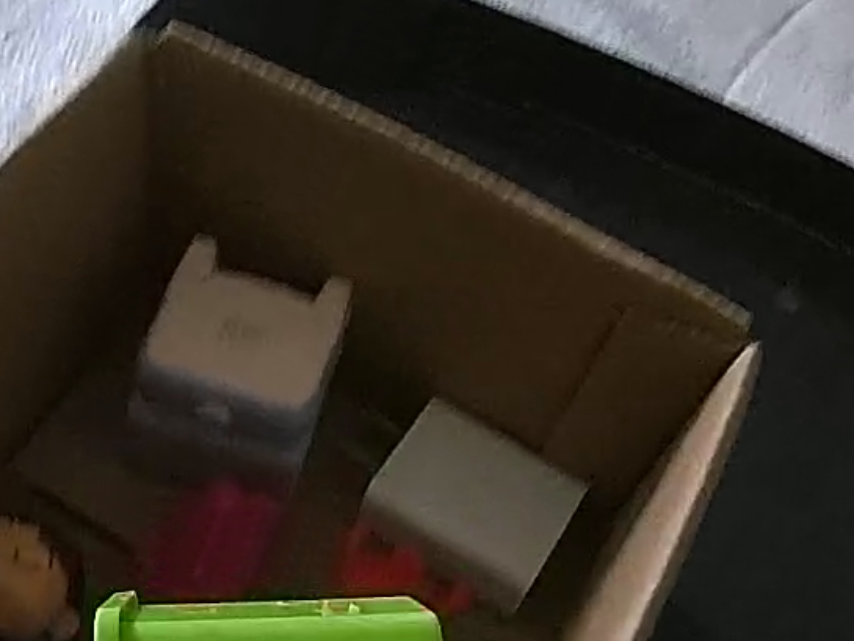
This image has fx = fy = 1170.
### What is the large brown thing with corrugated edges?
A cardboard box

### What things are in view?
Open cardboard box, two pale blocky objects, pink object, red object, bright green object, orange-brown object, black surface, white fabric

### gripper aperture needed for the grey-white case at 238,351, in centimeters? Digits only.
4.4

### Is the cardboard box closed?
No, it's open.

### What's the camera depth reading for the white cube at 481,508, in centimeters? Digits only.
28.3

